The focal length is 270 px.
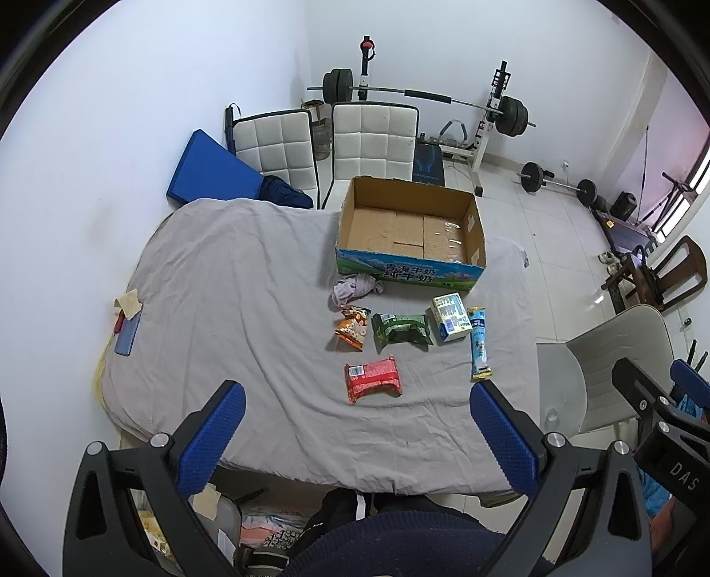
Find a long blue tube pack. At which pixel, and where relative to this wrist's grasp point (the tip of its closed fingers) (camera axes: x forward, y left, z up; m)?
(479,344), offset (0.420, -0.267, -0.065)

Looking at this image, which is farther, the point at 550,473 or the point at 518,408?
the point at 518,408

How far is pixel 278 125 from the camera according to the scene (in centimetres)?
97.4

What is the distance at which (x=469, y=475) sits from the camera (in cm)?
43.1

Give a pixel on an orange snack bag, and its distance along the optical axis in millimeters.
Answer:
(353, 331), 545 millimeters

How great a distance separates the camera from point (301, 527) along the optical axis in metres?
0.67

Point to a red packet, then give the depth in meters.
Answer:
[373,377], 0.510 meters

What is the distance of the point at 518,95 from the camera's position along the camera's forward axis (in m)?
1.42

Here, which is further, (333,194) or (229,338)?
(333,194)

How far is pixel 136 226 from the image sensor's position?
61.8 cm

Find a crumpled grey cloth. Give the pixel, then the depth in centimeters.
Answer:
(355,286), 60.7 centimeters

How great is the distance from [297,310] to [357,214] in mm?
323

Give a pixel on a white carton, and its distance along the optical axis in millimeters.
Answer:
(451,318), 557 millimeters

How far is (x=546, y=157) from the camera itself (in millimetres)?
1821

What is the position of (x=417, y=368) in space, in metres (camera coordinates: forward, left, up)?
(0.544, -0.122, -0.143)

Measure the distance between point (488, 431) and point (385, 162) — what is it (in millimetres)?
1314

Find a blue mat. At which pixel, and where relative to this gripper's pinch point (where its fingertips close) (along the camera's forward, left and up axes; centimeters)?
(211, 171), offset (72.1, 56.9, 52.9)

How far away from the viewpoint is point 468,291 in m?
0.63

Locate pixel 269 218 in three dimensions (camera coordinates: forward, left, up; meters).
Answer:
(0.733, 0.261, 0.236)

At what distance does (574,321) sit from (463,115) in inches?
69.45

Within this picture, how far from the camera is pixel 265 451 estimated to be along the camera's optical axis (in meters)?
0.46

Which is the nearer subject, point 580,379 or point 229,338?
point 229,338

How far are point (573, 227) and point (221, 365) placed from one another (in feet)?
8.51
